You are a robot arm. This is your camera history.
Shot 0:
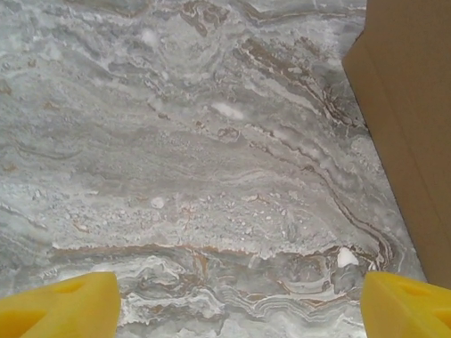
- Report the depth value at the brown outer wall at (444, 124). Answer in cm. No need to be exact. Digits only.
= 25
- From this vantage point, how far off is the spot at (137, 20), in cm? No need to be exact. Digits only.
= 36
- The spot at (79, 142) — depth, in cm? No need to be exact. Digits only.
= 30
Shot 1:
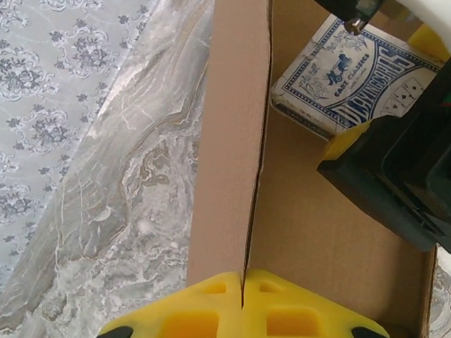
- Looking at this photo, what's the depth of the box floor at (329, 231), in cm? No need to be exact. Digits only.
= 24
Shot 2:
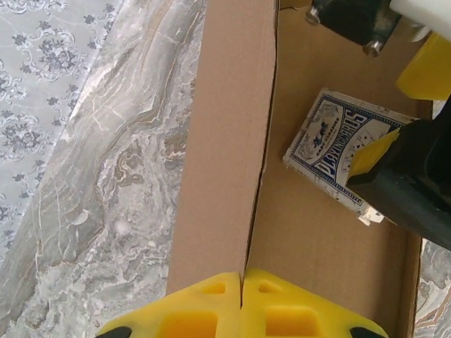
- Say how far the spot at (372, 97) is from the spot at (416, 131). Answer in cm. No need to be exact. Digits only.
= 15
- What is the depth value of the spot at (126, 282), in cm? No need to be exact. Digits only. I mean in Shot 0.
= 28
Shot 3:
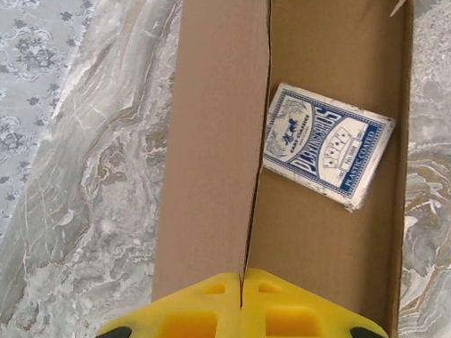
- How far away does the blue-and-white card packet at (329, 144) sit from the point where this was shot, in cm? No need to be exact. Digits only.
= 25
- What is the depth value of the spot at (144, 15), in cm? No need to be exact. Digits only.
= 38
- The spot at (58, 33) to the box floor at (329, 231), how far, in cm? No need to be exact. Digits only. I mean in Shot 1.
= 37
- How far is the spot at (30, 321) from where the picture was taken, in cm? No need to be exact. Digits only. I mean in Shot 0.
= 7
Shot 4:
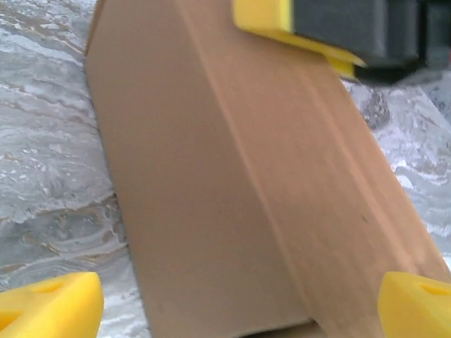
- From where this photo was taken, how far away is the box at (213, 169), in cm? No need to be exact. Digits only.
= 17
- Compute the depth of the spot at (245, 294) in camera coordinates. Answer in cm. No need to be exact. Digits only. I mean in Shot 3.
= 8
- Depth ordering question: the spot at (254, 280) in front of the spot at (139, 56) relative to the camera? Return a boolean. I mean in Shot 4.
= true
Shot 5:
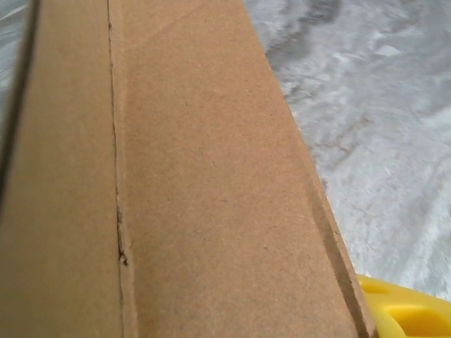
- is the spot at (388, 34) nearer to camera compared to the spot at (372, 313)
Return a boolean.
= false
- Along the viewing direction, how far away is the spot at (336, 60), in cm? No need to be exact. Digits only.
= 41
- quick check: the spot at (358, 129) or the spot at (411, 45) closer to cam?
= spot at (358, 129)
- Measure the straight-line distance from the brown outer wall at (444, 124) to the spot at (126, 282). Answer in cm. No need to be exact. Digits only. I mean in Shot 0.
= 27
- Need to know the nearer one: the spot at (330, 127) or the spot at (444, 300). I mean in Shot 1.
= spot at (330, 127)
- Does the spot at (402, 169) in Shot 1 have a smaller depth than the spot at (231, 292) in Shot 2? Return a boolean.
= false
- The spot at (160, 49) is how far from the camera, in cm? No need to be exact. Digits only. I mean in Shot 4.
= 21
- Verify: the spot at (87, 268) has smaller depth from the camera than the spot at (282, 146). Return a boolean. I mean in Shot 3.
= false
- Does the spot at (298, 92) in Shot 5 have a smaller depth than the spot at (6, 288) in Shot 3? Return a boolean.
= true
